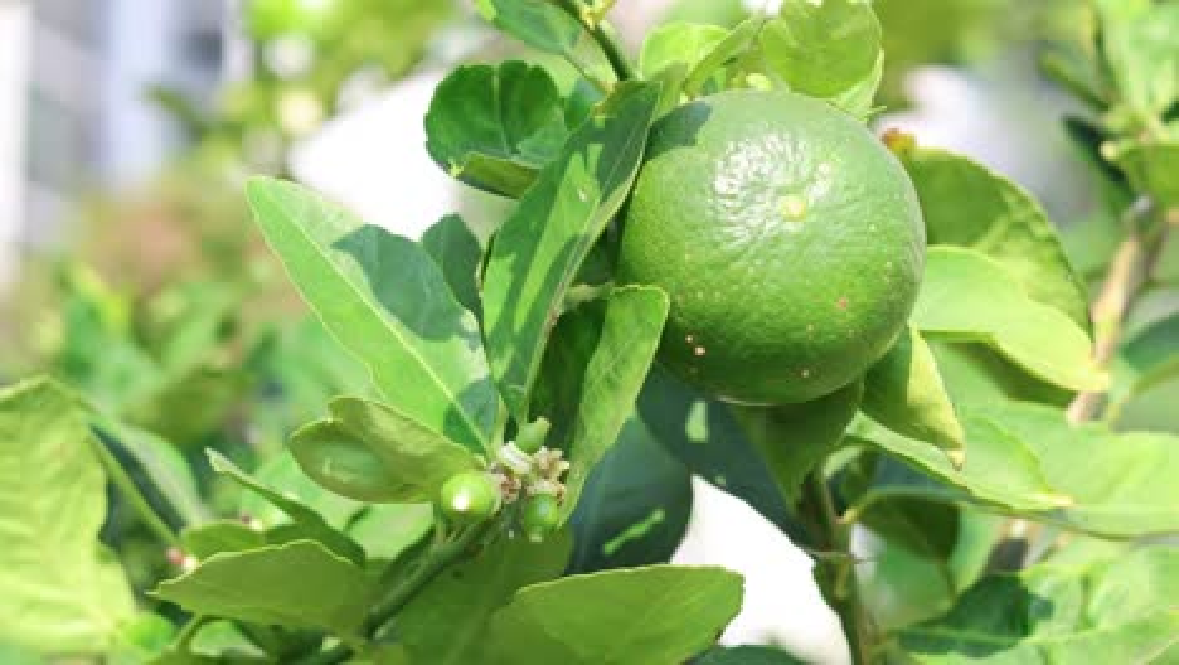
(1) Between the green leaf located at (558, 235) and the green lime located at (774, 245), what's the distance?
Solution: 38mm
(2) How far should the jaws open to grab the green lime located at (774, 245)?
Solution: 53mm
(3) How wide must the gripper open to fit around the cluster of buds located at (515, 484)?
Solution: 23mm
